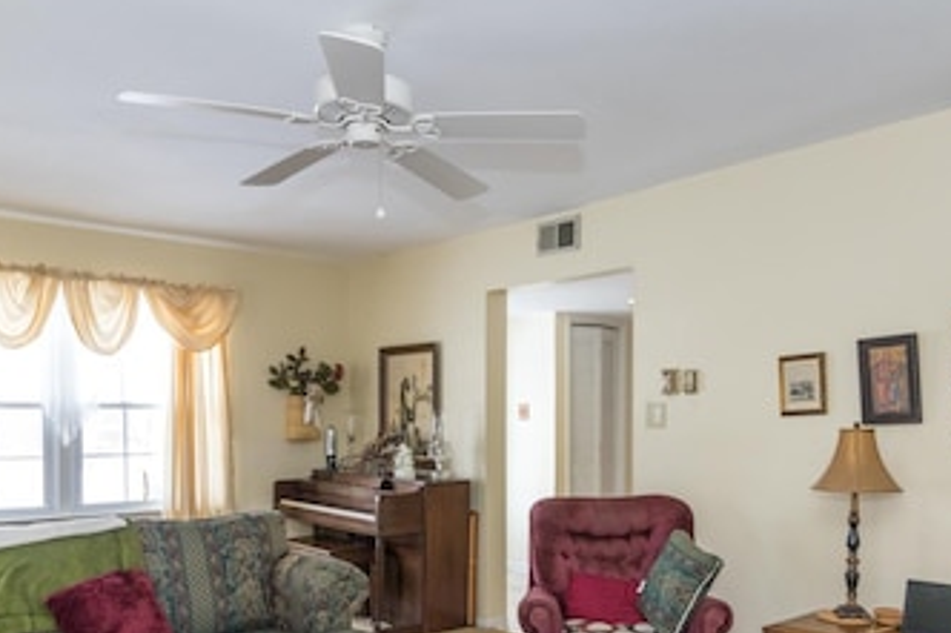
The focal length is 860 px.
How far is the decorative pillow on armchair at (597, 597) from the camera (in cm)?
385.0
